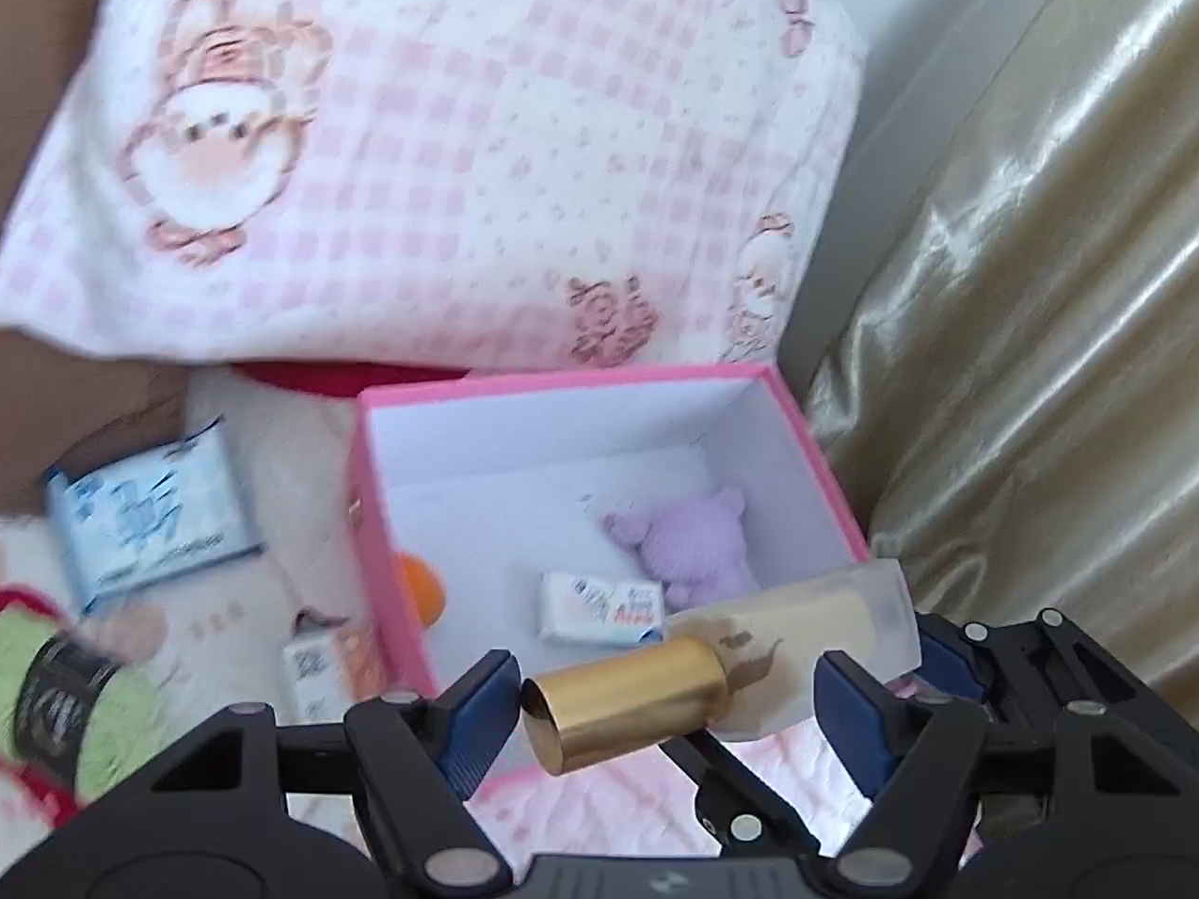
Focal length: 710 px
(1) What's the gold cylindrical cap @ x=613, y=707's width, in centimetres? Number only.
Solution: 2.0
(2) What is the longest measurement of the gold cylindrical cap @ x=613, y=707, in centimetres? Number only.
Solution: 4.5
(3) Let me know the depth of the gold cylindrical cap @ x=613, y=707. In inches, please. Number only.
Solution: 5.6
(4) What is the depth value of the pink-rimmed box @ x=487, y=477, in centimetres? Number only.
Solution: 46.9
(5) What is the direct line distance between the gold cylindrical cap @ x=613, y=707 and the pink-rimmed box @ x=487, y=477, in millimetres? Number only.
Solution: 351
